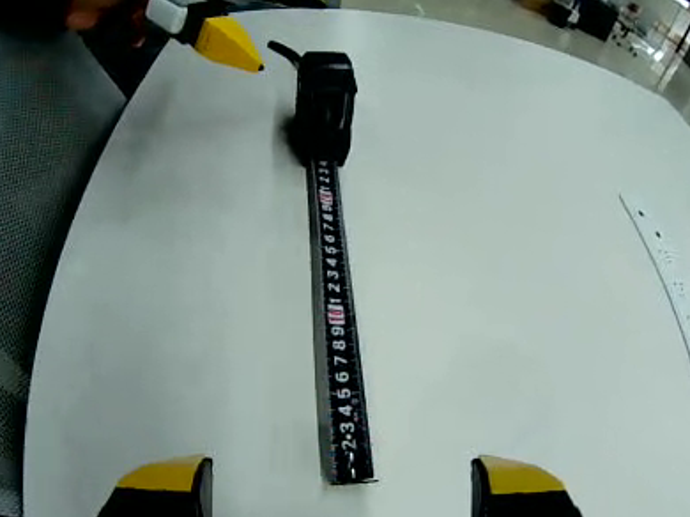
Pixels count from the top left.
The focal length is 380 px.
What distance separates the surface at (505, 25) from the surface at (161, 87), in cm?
357.0 cm
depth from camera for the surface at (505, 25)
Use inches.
110.1 in
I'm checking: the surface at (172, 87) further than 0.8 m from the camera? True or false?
false
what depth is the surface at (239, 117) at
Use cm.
35.1 cm
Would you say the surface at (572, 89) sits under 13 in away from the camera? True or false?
false
